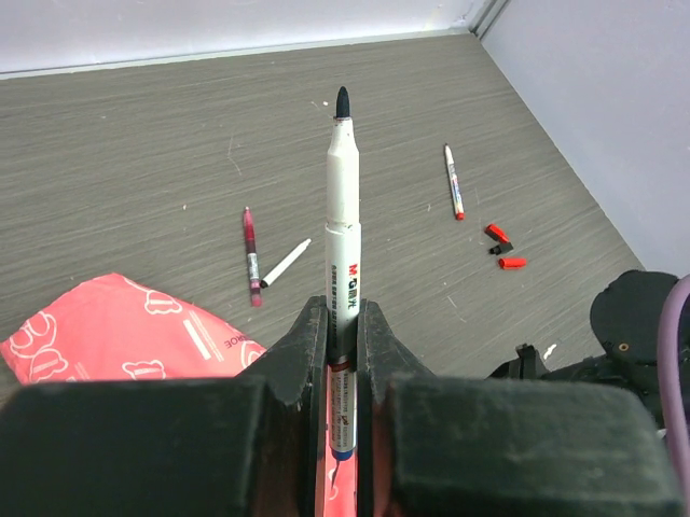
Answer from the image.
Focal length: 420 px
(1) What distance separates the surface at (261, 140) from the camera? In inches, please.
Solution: 21.3 inches
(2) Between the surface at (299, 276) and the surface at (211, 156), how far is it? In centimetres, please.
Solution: 18.2 centimetres
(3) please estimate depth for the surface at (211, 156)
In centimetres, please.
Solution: 50.8 centimetres
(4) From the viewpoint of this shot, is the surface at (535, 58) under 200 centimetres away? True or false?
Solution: true
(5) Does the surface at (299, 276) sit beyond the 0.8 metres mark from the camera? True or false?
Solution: false
